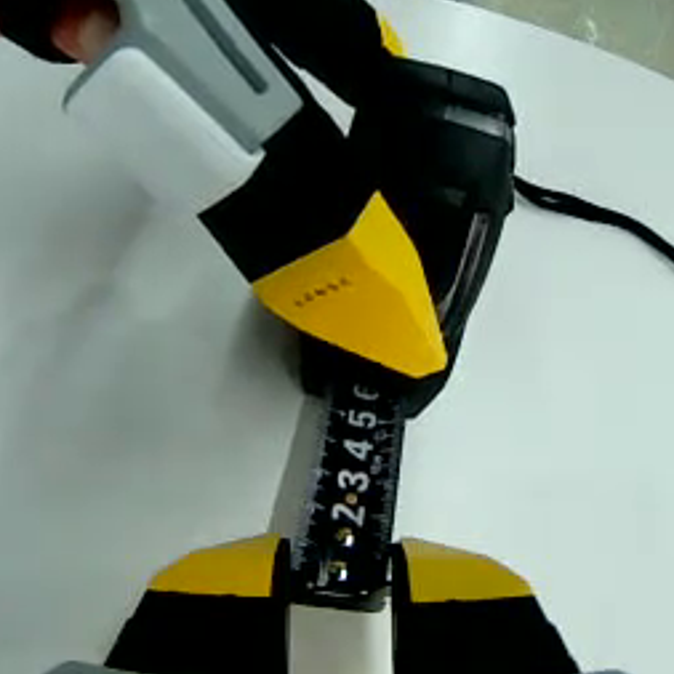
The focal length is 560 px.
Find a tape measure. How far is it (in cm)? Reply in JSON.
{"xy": [342, 547], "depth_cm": 11.6}
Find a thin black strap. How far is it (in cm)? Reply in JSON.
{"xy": [566, 203], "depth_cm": 25.1}
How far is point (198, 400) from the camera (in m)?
0.162
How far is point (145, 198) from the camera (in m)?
0.213
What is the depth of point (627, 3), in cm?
313.2
